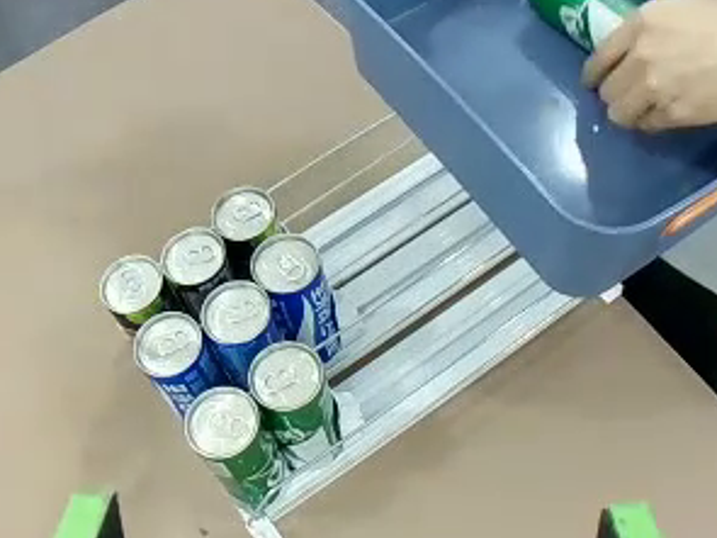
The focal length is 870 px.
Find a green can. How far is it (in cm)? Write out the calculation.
Position in the image: (288, 383)
Edge pixels: (262, 416), (328, 391)
Size in the image = √((328 − 262)² + (416 − 391)²) = 71 px
Physical size ≈ 4.9 cm
Distance from the camera = focal length × physical size / size in the image = 870 × 4.9 / 71 = 60.0 cm
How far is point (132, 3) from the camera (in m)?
1.029
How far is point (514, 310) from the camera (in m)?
0.751
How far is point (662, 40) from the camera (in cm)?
47.0
